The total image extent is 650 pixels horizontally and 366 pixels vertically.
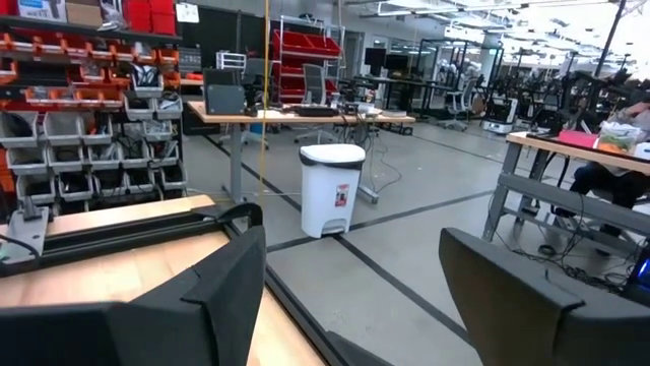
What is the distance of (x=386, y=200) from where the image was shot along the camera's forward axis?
9.964 feet

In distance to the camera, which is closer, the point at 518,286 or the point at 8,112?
the point at 518,286

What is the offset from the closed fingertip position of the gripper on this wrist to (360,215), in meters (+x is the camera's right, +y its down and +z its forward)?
(0.265, 0.231, 2.600)

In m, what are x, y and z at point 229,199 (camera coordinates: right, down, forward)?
(-0.796, 0.123, 2.679)

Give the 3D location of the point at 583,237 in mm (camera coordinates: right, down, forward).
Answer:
(1638, 335, 2071)

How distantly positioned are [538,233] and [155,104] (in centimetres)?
291.5

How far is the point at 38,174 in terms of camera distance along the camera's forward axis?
1.736 meters

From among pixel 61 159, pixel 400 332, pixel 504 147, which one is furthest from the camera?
pixel 504 147

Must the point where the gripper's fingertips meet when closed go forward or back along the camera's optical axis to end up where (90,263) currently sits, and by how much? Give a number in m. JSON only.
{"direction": "forward", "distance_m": 0.415}

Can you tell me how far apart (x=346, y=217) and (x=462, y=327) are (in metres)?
1.019

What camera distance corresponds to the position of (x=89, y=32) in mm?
1666

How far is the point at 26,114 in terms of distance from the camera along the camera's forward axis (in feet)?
5.483

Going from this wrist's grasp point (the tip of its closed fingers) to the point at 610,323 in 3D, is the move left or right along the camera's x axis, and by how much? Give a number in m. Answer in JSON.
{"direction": "right", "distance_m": 0.034}

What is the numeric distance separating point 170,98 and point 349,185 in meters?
1.245

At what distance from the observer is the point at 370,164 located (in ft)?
13.134

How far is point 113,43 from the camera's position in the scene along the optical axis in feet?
5.782

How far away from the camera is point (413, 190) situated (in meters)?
3.317

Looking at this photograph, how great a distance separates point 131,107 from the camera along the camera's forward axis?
6.147ft

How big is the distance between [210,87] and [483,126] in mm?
5072

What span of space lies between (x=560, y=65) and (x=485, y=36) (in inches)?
47.13

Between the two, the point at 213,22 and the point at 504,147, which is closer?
the point at 213,22

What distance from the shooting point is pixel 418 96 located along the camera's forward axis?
5732mm

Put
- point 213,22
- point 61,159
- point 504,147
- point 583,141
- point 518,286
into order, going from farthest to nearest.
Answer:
point 504,147 > point 213,22 > point 583,141 > point 61,159 > point 518,286

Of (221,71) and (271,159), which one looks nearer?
(221,71)

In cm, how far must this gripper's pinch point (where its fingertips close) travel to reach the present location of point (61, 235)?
65.2

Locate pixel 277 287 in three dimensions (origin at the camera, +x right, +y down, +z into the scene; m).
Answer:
(-0.073, 0.153, 0.491)

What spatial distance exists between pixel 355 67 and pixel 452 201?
10.563 feet
